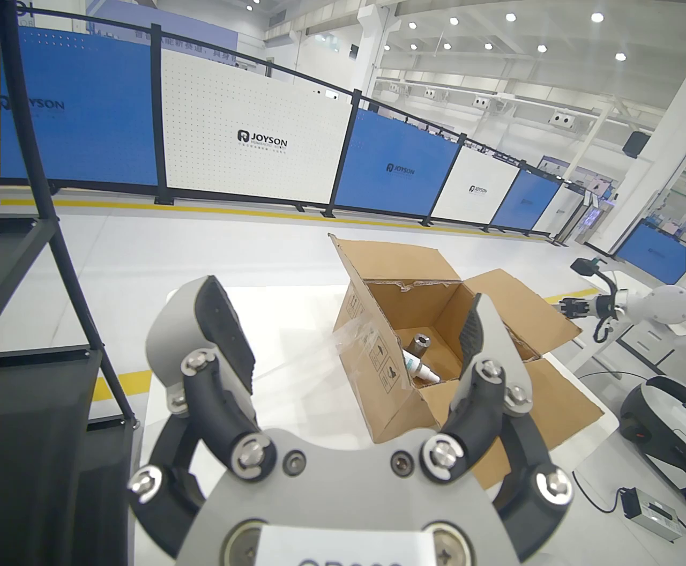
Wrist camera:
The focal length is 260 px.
- From the camera, how far is the spot at pixel (326, 118)?
- Roughly 2.17 m
- How far from the spot at pixel (292, 243) is the spot at pixel (566, 380)?
- Roughly 1.94 m
- How far away from the viewer does the spot at pixel (340, 195) sit?
- Roughly 2.69 m
- What distance separates the spot at pixel (340, 195) from the spot at pixel (99, 233)?
- Roughly 1.99 m
- As seen in the photo, which lies farther from the camera: the spot at pixel (566, 380) or the spot at pixel (292, 243)?
- The spot at pixel (292, 243)
- Now find how far the spot at pixel (326, 118) is from the spot at pixel (249, 245).
- Roughly 1.28 m
